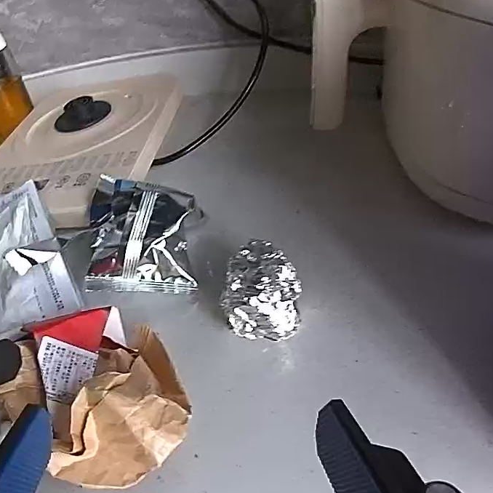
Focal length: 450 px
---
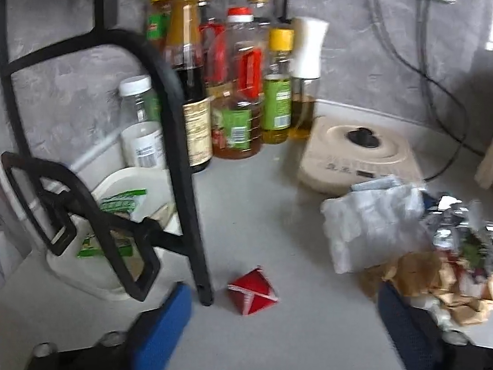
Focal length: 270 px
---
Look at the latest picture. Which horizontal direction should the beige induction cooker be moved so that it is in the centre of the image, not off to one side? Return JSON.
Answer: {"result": "left"}
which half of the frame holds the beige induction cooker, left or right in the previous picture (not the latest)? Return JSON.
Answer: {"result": "left"}
